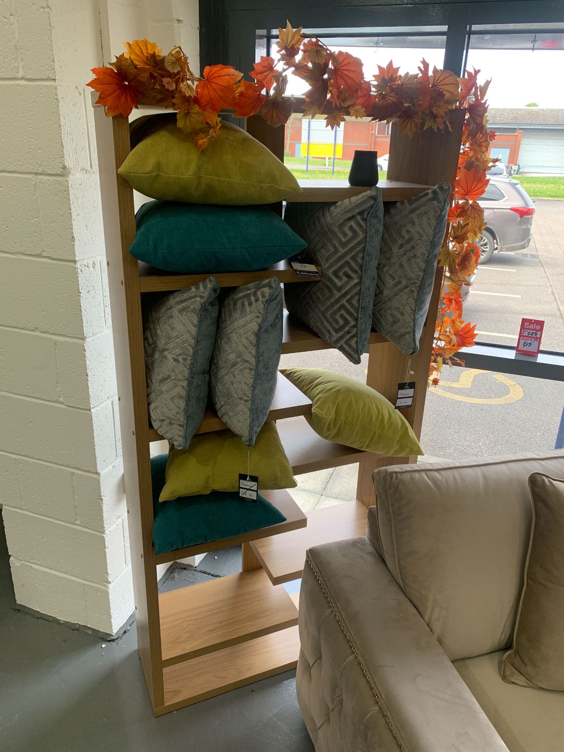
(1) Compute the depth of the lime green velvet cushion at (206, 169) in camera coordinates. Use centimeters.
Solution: About 184.1 cm.
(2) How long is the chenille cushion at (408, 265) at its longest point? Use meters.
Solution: About 0.420 m.
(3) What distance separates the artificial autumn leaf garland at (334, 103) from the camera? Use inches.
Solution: About 78.6 in.
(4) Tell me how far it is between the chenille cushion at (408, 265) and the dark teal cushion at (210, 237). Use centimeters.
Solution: About 56.4 cm.
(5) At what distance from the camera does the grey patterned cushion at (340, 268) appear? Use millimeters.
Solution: About 2060 mm.
